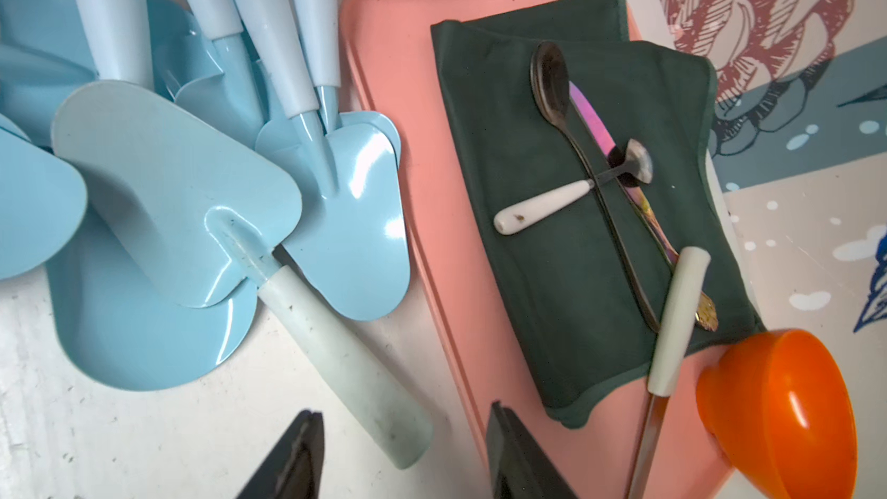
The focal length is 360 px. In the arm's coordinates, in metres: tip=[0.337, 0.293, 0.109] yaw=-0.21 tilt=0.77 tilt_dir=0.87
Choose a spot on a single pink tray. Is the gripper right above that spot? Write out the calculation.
Single pink tray: at (387, 46)
Spot straight below the gripper: (340, 377)
Error right in the image ≈ 0.029 m
Error up in the image ≈ 0.175 m
Image right, in the arm's axes = (cos(yaw), sin(yaw)) = (cos(-0.21), sin(-0.21)) = (0.978, -0.208)
Image up, in the arm's axes = (-sin(yaw), cos(yaw)) = (0.208, 0.978)
Move = error right × image right + error up × image up = 0.029 × (0.978, -0.208) + 0.175 × (0.208, 0.978) = (0.065, 0.165) m
Goal = tip + move = (0.337, 0.293) + (0.065, 0.165) = (0.402, 0.458) m
Length of the move = √(0.065² + 0.165²) = 0.177 m
Lined up (within 0.02 m)? 0.177 ≥ 0.02, so no
